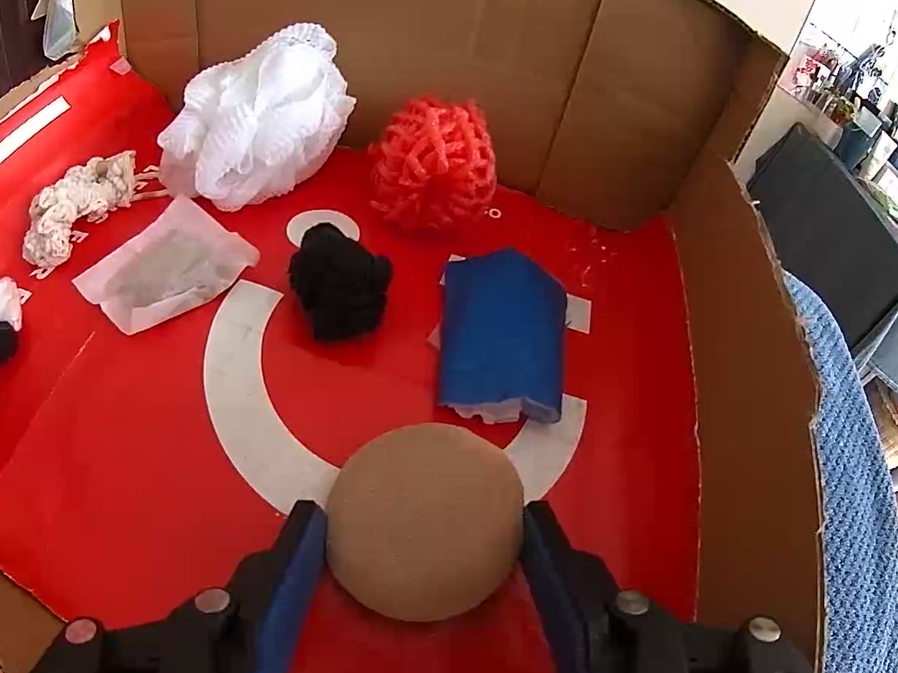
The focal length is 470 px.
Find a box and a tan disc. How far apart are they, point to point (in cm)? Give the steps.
Box: at (621, 90), depth: about 16.7 cm
Tan disc: at (425, 509), depth: about 11.4 cm
Difference across the image: about 18.8 cm
Depth difference = 16.7 - 11.4 = 5.3 cm
Straight-line distance = sqrt(difference across the image^2 + depth difference^2) = sqrt(18.8^2 + 5.3^2) = 19.5 cm
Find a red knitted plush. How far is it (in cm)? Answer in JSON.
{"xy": [433, 159], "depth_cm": 15.6}
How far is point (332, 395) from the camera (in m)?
0.150
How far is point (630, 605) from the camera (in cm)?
7.0
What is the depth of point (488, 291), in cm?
17.1
